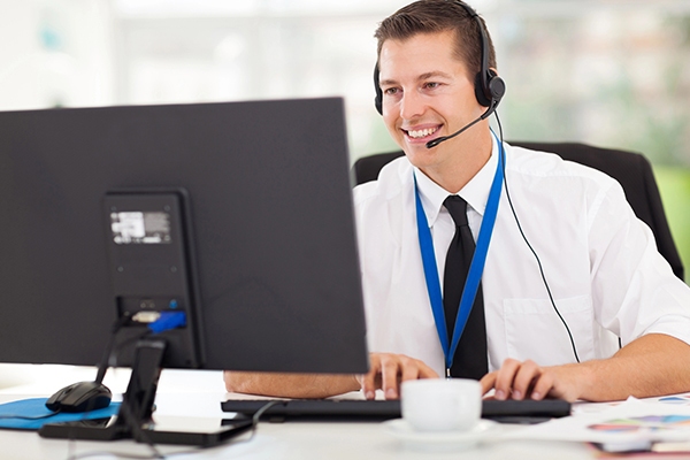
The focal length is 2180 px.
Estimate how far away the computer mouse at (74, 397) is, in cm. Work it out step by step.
Edges: (46, 400), (111, 393)
True size ≈ 8.1 cm
Apparent size = sqrt((111 - 46)^2 + (400 - 393)^2) = 65 px
Depth = focal length * true size / apparent size = 2180 * 8.1 / 65 = 271.7 cm
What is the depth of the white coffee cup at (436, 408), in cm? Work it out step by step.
Edges: (401, 405), (481, 405)
True size ≈ 8.9 cm
Apparent size = 481 - 401 = 80 px
Depth = focal length * true size / apparent size = 2180 * 8.9 / 80 = 242.5 cm
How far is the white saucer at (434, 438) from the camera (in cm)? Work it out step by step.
Edges: (386, 430), (496, 430)
True size ≈ 12.2 cm
Apparent size = 496 - 386 = 110 px
Depth = focal length * true size / apparent size = 2180 * 12.2 / 110 = 241.8 cm
